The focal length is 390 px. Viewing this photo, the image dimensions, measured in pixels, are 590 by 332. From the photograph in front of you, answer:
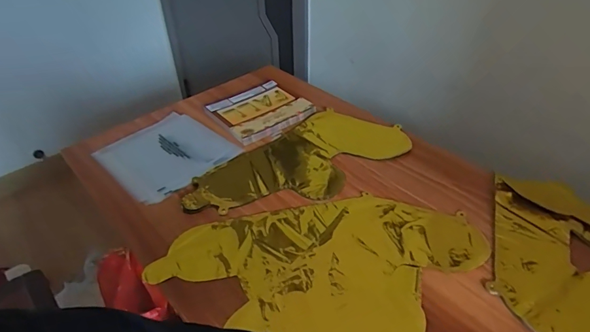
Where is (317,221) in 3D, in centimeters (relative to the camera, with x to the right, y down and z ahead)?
(3.6, 9.0, 63.6)

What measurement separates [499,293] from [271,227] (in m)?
0.335

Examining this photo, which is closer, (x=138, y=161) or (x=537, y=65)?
(x=138, y=161)

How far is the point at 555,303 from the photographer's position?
506 millimetres

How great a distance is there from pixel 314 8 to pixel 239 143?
2.093ft

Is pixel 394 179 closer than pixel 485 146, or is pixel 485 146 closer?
pixel 394 179

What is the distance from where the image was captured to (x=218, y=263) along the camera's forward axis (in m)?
0.574

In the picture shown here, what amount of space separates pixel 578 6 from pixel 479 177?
0.480 metres

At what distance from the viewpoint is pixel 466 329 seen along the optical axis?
0.491 meters

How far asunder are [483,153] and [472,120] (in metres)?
0.094

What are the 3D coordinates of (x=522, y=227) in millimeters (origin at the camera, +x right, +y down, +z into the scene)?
(349, 95, 605)

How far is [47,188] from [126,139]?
3.950 feet

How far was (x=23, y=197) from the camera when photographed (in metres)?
1.769

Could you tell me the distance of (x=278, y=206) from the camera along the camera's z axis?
26.13 inches

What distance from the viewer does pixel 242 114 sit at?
2.841 ft

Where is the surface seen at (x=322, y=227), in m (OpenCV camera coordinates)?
(0.043, 0.098, 0.626)

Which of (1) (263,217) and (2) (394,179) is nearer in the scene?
(1) (263,217)

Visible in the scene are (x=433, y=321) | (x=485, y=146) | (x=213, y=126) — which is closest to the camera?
(x=433, y=321)

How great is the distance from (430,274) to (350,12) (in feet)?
3.311

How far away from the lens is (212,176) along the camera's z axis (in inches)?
27.91

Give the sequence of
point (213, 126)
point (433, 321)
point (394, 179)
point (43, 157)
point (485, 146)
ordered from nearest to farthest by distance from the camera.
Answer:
point (433, 321) → point (394, 179) → point (213, 126) → point (485, 146) → point (43, 157)

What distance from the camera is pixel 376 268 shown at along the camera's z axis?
0.568 metres

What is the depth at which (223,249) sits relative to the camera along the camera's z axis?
59.1 centimetres
